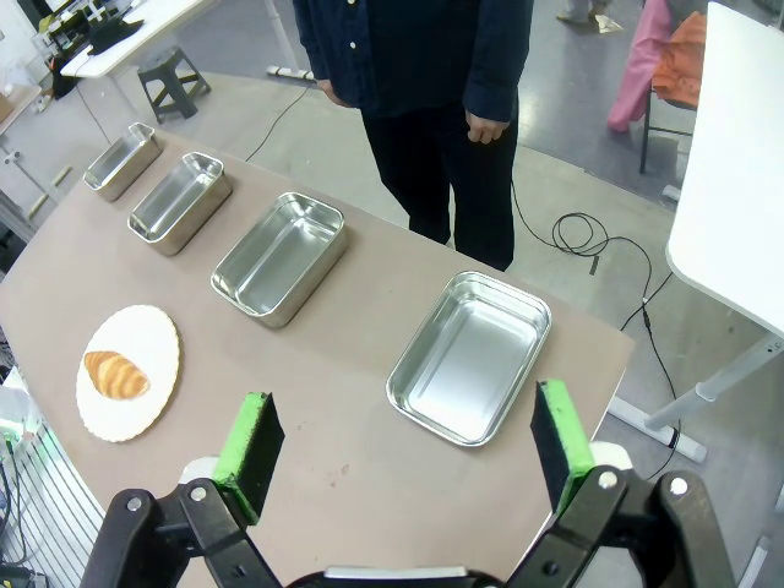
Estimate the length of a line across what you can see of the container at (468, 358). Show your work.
Actual size ≈ 13.1 cm
Opposite edges: (419, 329), (521, 385)
Size in pixels = √((521 − 419)² + (385 − 329)²) = 116 px
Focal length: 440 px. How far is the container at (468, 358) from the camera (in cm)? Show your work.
Depth = focal length × actual size / size in pixels = 440 × 13.1 / 116 = 49.7 cm
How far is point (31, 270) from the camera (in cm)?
77.0
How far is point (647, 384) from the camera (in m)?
1.284
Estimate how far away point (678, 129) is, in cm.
177.8
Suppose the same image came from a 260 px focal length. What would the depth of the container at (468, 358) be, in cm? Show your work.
Depth = focal length × actual size / size in pixels = 260 × 13.1 / 116 = 29.4 cm
